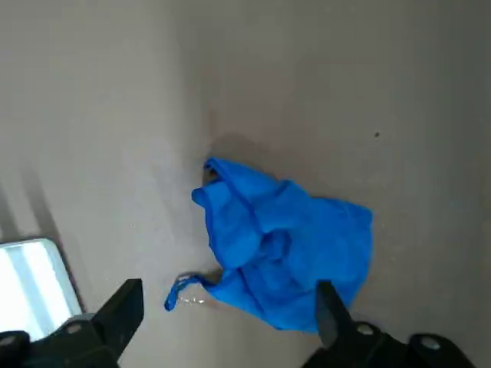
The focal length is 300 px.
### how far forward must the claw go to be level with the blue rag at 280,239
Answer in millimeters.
89 mm

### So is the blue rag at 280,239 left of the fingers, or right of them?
right

